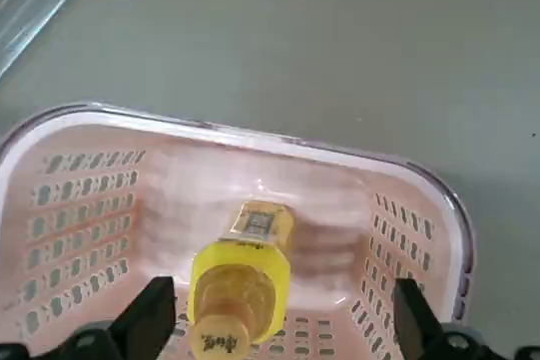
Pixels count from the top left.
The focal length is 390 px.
The off-center distance of the yellow drink @ column 235, row 289 from the gripper centerline is 32mm left.
Counting only the direction the gripper points, the yellow drink @ column 235, row 289 is ahead of the jaw tips by 50mm.
In the wrist camera image, the vertical offset of the yellow drink @ column 235, row 289 from the gripper's pointing line is 27mm down.
